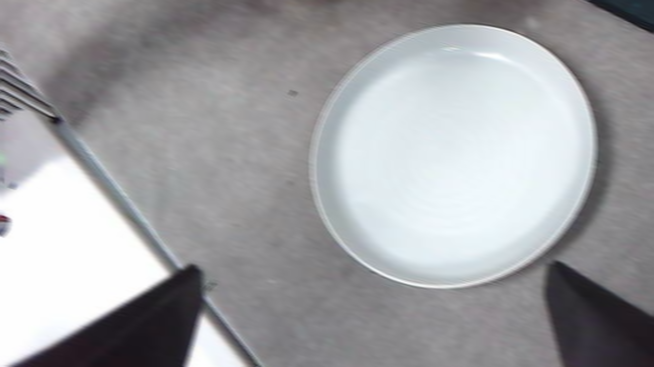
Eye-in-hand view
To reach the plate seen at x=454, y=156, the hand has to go right.
